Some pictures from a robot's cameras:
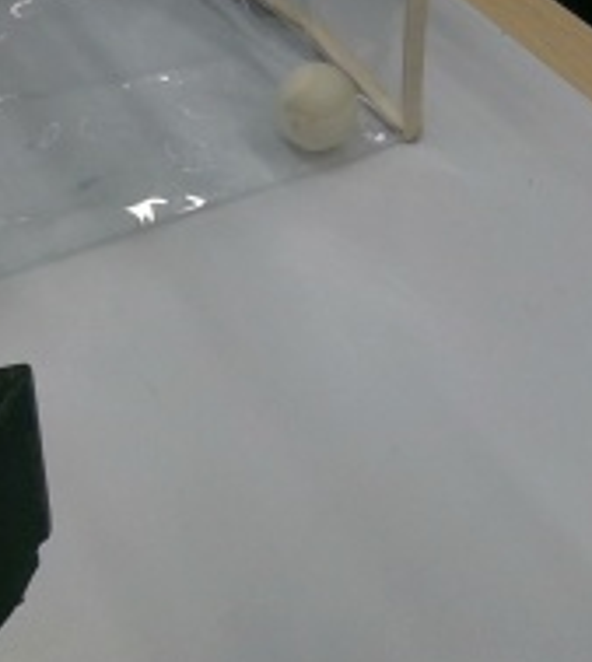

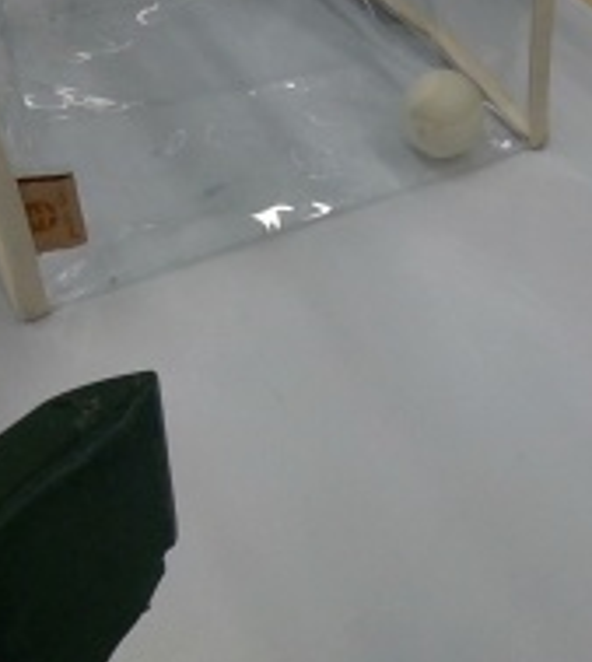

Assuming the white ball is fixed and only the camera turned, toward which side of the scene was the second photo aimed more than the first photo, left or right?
left

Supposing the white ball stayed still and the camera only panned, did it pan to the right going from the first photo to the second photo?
no

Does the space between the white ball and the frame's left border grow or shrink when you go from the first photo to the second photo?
grow

